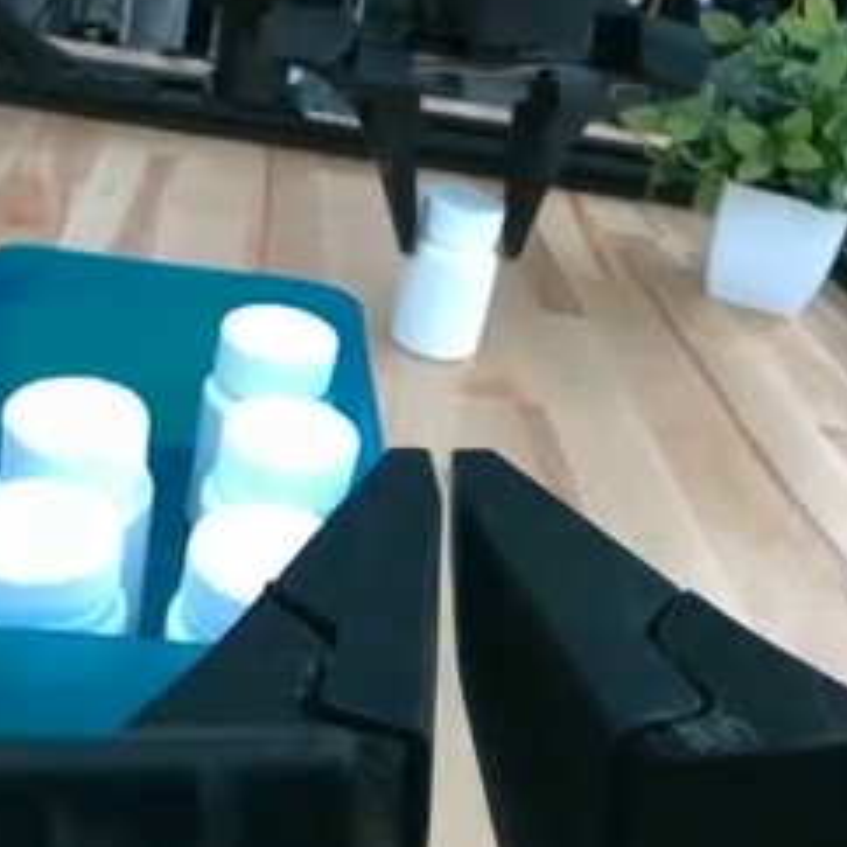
the white pot near 778,236, width
6.2 cm
which one closer to camera, the white pot near 778,236 or the bottle near 446,292?
the bottle
